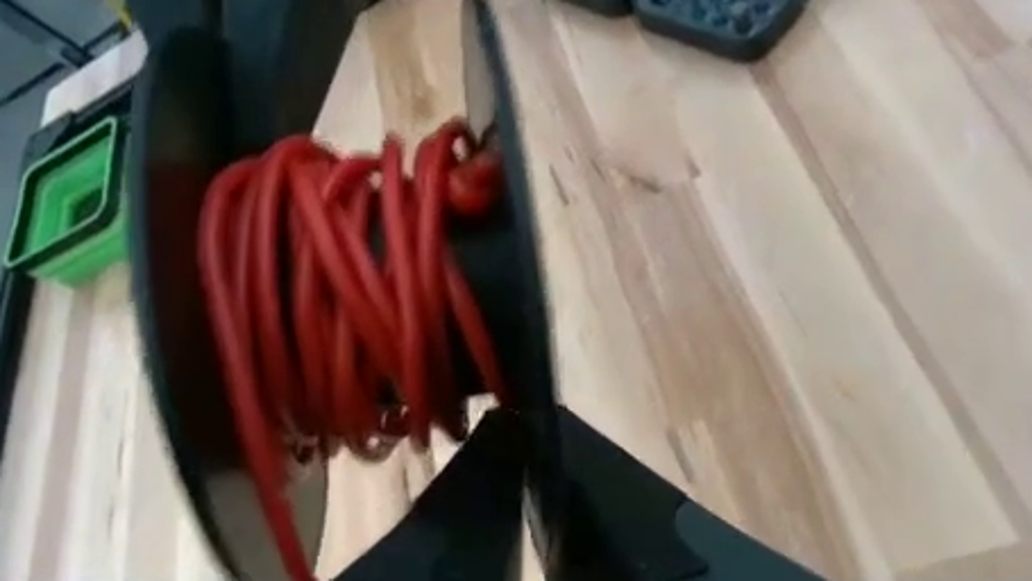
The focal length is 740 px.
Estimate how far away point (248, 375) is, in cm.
8.7
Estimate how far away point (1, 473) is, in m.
0.559
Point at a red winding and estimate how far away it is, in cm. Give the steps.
Location: (330, 318)
Edge pixels: (222, 370), (491, 343)
Span in pixels = sqrt((491 - 222)^2 + (370 - 343)^2) = 270 px
Real span: about 3.2 cm
Depth = focal length * real span / span in pixels = 740 * 3.2 / 270 = 8.8 cm
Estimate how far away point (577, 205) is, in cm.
42.0
